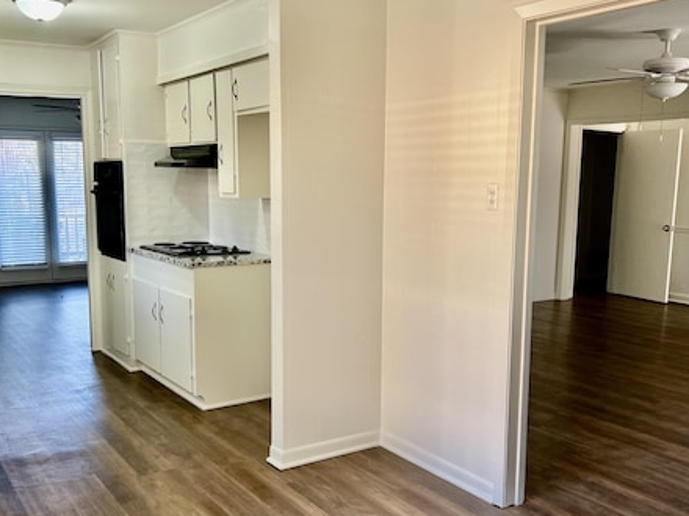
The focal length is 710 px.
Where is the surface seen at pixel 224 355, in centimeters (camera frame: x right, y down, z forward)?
(-73, 60, 434)

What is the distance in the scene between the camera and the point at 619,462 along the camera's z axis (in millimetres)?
3555

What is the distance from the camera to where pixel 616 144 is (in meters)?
8.65

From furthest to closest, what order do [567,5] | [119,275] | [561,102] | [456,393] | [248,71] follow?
[561,102] → [119,275] → [248,71] → [456,393] → [567,5]

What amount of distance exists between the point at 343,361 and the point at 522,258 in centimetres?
110

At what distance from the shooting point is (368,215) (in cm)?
356

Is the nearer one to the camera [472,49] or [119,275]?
[472,49]

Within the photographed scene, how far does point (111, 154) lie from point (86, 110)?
58 centimetres

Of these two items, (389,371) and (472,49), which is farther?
(389,371)

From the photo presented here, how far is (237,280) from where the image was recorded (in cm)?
434

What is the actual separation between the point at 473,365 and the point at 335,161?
115cm

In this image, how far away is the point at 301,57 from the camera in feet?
10.8

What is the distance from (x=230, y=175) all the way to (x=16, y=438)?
191 cm

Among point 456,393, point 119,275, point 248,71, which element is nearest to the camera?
point 456,393

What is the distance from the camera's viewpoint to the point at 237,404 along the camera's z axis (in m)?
4.39

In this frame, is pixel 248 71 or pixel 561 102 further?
pixel 561 102

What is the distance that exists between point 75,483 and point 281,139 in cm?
184

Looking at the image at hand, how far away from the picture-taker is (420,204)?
11.1 feet

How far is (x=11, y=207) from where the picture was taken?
901cm

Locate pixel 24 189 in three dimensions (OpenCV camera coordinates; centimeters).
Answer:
(-407, -86, 907)

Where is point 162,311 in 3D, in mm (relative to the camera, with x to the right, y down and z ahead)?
(-1180, 351, 4597)

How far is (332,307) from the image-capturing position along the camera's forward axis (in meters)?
3.50

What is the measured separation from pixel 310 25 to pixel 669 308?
6.10 metres
